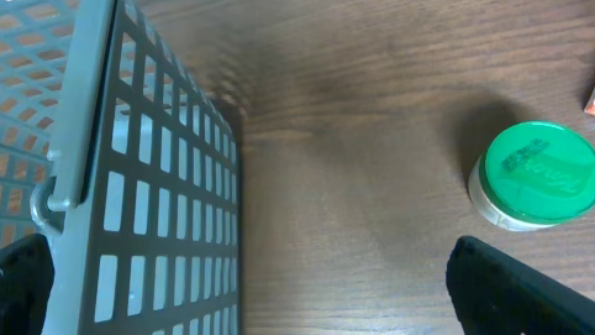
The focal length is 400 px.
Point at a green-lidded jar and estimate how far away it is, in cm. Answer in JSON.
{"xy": [537, 176], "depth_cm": 25.5}
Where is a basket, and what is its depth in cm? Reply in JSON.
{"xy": [41, 126], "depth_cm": 44.0}
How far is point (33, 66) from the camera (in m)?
0.344
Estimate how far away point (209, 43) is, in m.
0.488
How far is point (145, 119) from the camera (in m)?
0.230
